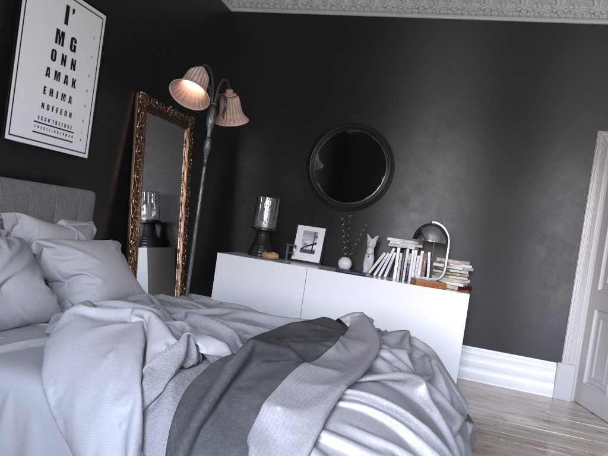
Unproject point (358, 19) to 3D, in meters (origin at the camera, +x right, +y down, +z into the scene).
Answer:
(0.57, -2.30, 5.51)

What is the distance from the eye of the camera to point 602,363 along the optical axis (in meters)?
4.61

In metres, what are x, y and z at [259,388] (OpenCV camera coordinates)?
(-0.15, 0.52, 1.82)

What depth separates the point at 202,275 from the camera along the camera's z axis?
5.94 metres

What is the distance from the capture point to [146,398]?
1.81 m

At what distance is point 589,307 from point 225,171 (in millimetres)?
3924

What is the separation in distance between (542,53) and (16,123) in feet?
15.0

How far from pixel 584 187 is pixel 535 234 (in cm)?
61

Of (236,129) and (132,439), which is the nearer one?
(132,439)

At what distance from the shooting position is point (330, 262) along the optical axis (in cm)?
556

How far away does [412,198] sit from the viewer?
5.34 meters

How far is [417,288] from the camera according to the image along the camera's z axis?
184 inches

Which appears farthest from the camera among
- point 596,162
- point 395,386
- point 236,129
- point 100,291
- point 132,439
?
point 236,129

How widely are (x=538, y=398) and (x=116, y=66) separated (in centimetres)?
466

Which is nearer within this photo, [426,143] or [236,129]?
[426,143]

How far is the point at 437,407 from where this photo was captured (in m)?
2.46

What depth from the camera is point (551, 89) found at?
5.02m

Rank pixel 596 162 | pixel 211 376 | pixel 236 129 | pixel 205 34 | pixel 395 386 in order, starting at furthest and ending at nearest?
pixel 236 129 > pixel 205 34 > pixel 596 162 > pixel 395 386 > pixel 211 376

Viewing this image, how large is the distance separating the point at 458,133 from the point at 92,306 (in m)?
4.05

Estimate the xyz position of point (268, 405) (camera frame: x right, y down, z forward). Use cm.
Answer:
(-12, 54, 171)

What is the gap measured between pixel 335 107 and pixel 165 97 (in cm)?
176

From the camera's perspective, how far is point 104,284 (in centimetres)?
308

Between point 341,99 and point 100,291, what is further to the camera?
point 341,99
